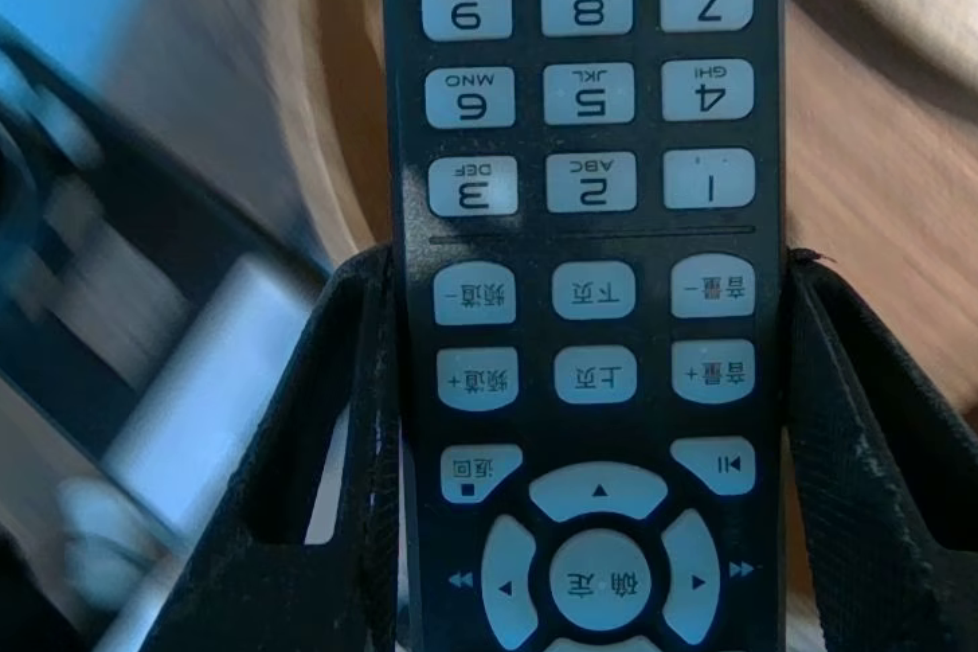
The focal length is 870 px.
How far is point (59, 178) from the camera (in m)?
0.47
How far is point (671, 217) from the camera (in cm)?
10.0
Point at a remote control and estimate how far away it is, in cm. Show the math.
Position in the image: (630, 467)
Opposite edges: (404, 291), (779, 288)
Size in the image = sqrt((779 - 404)^2 + (291 - 288)^2) = 375 px
Physical size: about 4.4 cm
Distance from the camera = focal length * physical size / size in the image = 870 * 4.4 / 375 = 10.2 cm
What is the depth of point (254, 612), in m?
0.07
